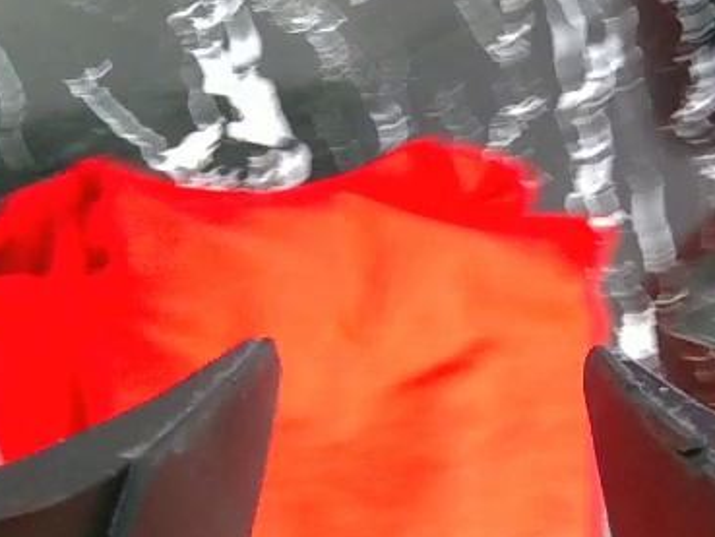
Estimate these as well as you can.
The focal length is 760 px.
Measure how far the red cloth at (431,311) is from the gripper's fingertips. (Unit: cm) Answer in a sentence. Distance from the claw tips to the red cloth at (431,311) is estimated at 15.3 cm.
